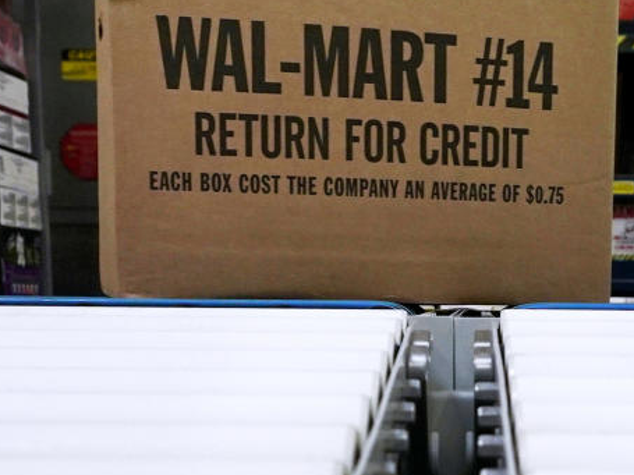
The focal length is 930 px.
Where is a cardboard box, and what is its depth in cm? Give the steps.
Position in the image: (351, 105)
Opposite edges: (102, 74), (611, 137)
Size in the image = √((611 - 102)² + (137 - 74)²) = 513 px
Actual size ≈ 50.9 cm
Depth = focal length · actual size / size in the image = 930 · 50.9 / 513 = 92.3 cm
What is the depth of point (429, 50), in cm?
94.0
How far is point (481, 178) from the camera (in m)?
0.953
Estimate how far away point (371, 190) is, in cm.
93.1
